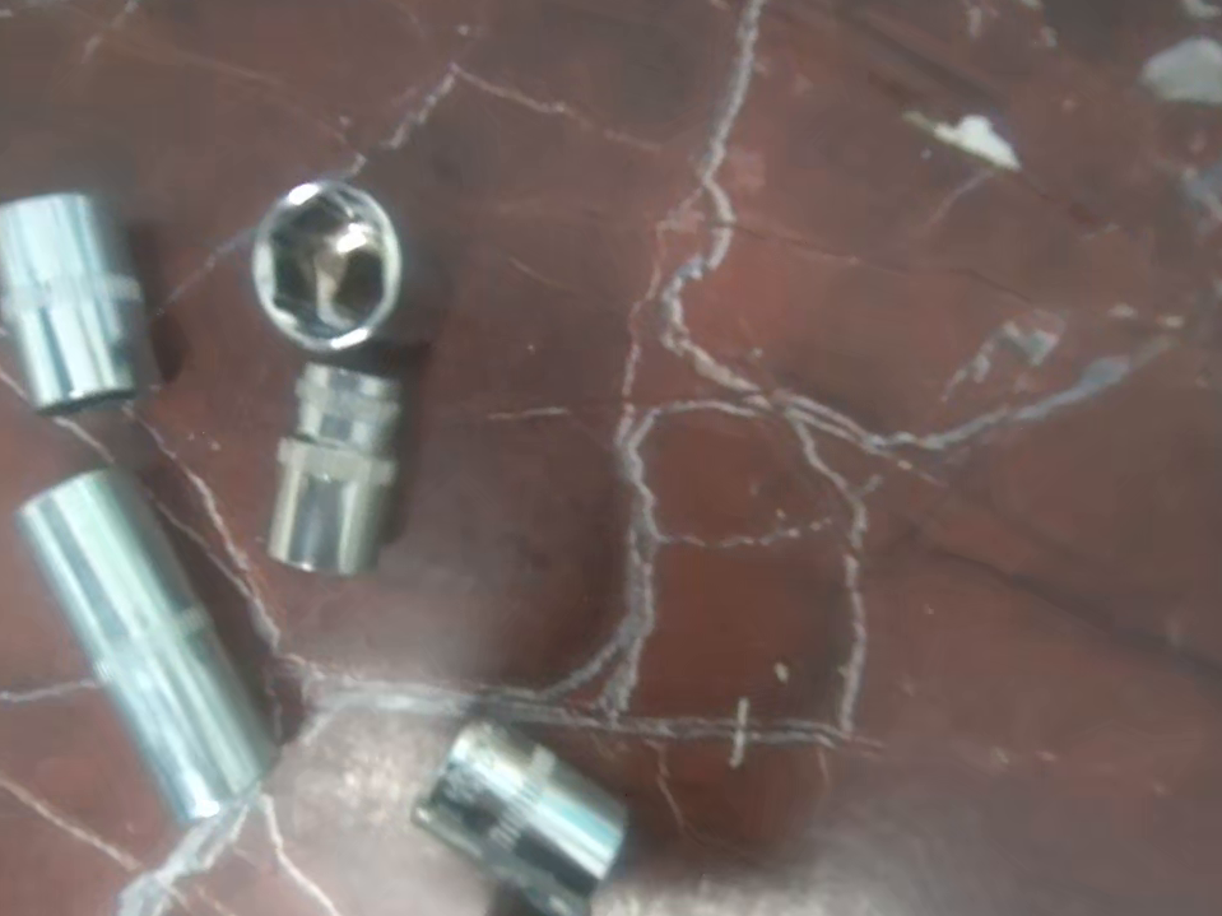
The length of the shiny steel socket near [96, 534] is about 0.047 meters.
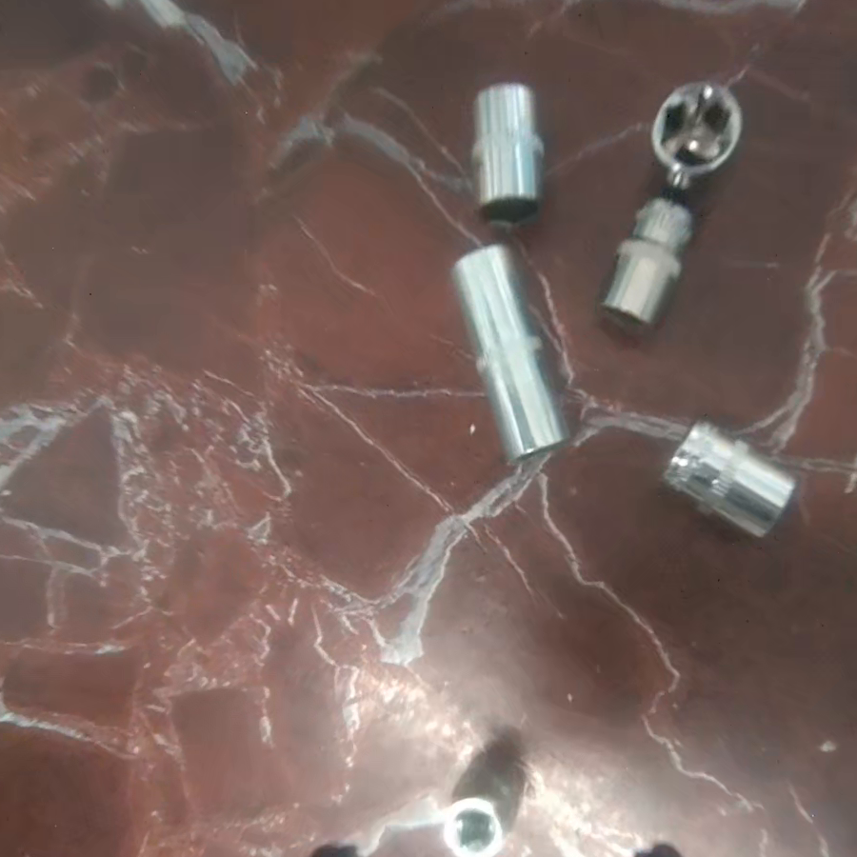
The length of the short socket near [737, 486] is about 0.026 meters.
